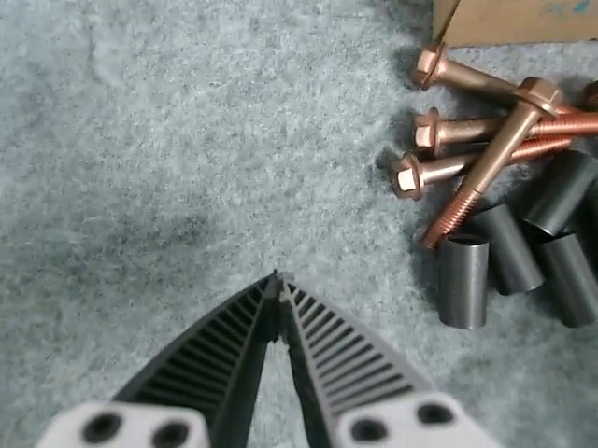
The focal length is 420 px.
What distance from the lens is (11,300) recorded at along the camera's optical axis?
193 mm

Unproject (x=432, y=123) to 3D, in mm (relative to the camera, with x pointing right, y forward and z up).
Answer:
(54, 171, 42)

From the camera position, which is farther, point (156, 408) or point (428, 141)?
point (428, 141)

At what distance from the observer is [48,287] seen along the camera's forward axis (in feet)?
0.629

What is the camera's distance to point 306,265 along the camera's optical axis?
0.182 metres

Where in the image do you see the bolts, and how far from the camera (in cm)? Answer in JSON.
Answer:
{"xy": [495, 155], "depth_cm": 16.2}

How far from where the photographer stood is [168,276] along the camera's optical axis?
18.7 centimetres

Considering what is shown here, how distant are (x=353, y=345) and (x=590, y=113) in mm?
143

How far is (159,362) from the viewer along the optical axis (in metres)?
0.093

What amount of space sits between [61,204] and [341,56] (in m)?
0.146

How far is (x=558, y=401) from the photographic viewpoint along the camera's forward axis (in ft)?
0.546

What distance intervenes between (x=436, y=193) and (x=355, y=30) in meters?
0.083

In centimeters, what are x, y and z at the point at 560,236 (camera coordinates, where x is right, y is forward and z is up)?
(10.2, 16.4, -0.4)

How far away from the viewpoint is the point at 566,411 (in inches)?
6.52

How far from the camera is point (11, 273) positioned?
0.194 meters

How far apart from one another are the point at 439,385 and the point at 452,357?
0.013 meters

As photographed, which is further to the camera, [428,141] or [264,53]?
[264,53]

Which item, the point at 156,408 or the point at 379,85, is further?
the point at 379,85
